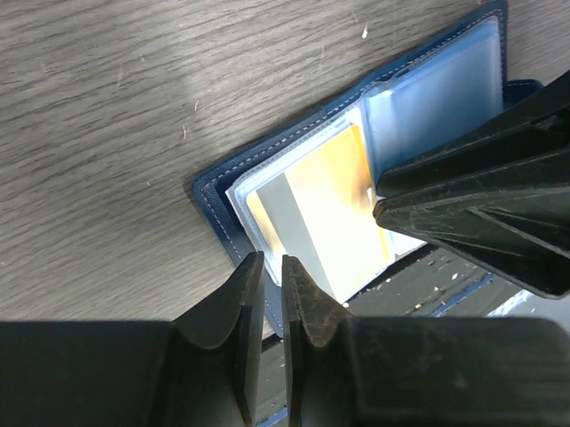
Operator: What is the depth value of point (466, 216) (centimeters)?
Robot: It's about 15.0 cm away.
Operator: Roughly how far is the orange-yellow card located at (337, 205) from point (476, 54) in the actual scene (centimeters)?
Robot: Straight line: 8.7 cm.
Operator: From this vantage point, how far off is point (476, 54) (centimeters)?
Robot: 16.4 cm or so.
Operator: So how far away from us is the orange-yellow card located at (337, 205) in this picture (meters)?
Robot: It's roughly 0.166 m from the lens.
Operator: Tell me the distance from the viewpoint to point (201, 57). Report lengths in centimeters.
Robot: It's roughly 12.0 cm from the lens.
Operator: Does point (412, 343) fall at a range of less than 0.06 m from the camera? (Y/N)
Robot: Y
